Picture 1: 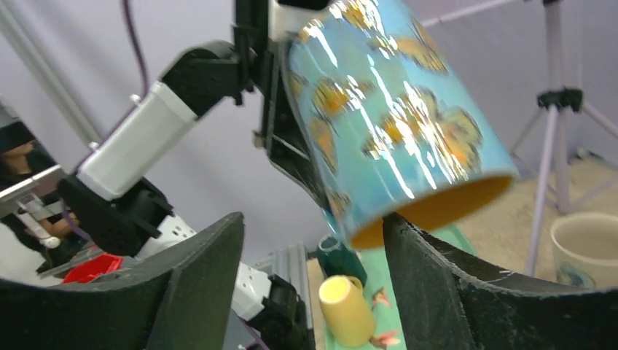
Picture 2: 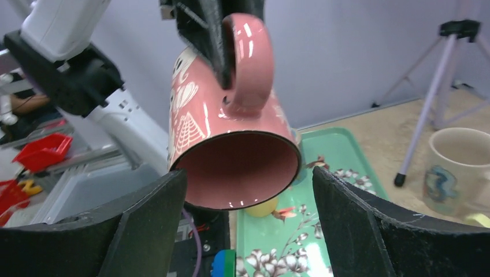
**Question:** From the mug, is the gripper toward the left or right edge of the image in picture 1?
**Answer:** Left.

